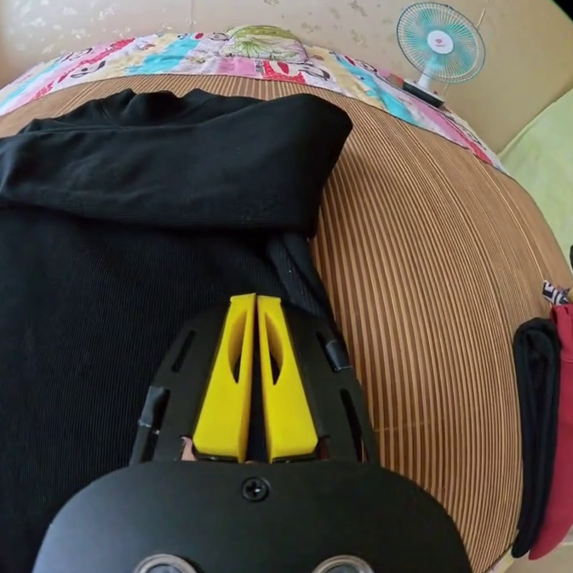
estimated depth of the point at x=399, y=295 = 194 mm.
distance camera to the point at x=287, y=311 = 108 mm.
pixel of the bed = x=433, y=298
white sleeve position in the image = Can't see any white sleeve.
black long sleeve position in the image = x=101, y=315
